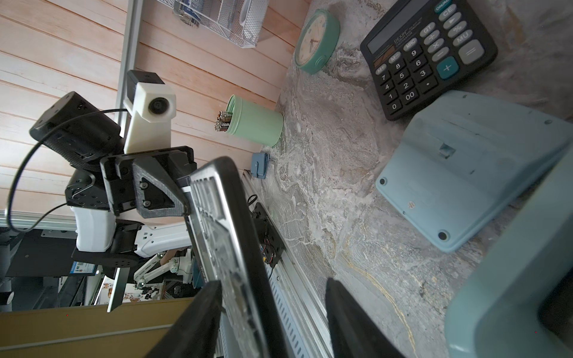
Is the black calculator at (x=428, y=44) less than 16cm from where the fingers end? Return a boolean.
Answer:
False
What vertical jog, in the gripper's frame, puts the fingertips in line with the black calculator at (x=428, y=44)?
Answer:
Up by 11.5cm
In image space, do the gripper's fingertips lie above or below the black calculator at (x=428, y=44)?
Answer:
Below
